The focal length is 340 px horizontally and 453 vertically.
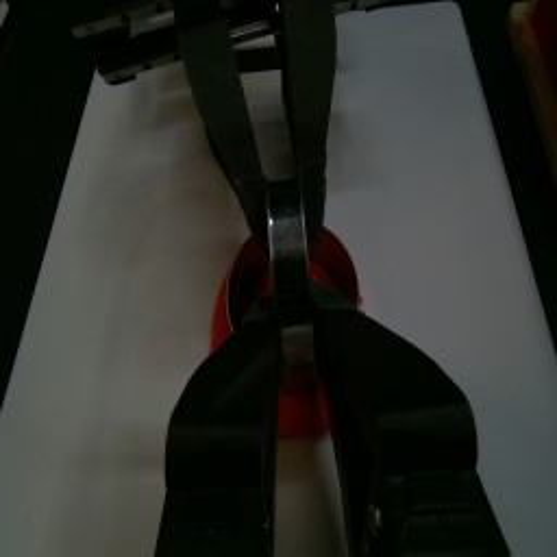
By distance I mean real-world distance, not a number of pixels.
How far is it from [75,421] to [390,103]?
21.9 cm

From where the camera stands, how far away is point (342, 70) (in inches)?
8.65

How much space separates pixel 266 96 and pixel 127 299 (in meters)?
0.13

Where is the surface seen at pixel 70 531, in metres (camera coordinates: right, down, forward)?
(-0.092, 0.084, 0.150)

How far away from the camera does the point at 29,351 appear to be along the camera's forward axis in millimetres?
177

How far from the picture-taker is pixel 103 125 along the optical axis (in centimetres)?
22.1

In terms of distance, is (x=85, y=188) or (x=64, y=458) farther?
(x=85, y=188)

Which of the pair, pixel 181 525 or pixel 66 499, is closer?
pixel 181 525

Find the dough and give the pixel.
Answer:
[227, 316]

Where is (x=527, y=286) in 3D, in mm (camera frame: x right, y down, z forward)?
(125, 3, 169)

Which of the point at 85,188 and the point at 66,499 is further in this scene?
the point at 85,188

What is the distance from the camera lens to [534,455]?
0.478 feet

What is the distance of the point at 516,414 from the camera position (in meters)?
0.15

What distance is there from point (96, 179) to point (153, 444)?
5.00 inches

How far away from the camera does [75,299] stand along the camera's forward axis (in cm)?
18.5

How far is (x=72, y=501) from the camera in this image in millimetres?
154

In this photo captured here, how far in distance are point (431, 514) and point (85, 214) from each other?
0.21 metres

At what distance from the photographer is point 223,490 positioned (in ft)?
0.23
